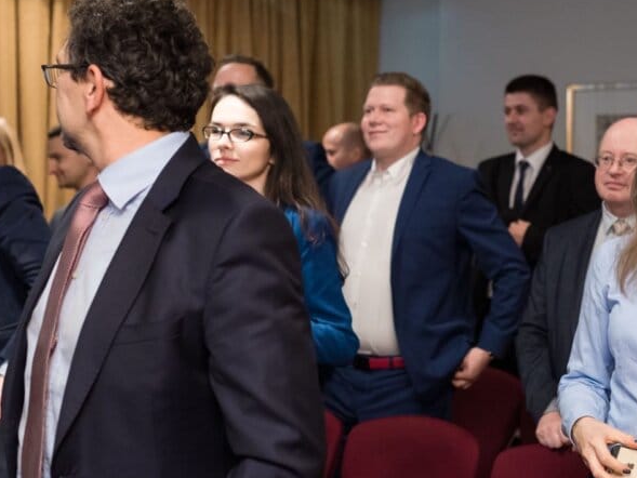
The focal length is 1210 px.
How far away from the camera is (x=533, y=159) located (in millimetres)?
6067

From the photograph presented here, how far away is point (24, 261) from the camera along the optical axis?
3.73 m

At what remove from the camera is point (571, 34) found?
26.1ft

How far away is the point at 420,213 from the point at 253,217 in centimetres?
237

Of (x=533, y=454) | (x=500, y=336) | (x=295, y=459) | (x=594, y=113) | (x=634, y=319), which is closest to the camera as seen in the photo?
(x=295, y=459)

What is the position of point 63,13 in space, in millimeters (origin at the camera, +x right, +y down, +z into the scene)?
(-1454, -1291, 7072)

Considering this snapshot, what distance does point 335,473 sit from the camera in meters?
3.56

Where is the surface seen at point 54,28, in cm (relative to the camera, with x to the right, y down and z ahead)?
(-150, -120, 708)

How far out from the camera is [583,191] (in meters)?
5.77

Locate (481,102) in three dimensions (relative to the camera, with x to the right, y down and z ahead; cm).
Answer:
(114, -95, 838)

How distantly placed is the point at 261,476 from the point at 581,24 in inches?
269

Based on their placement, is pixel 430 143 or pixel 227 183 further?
pixel 430 143

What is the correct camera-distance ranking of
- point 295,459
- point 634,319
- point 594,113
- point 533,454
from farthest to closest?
point 594,113
point 533,454
point 634,319
point 295,459

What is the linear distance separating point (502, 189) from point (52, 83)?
4.58m

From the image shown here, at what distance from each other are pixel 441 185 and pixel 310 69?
4.80 meters

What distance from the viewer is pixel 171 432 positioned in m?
1.63

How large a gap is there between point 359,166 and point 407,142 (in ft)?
1.06

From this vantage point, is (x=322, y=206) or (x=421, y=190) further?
(x=421, y=190)

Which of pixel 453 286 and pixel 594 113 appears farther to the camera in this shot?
pixel 594 113

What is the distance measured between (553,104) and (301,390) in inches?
186

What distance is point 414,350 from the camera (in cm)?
392

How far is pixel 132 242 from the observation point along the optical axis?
168 cm

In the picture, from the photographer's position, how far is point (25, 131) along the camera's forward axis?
690cm
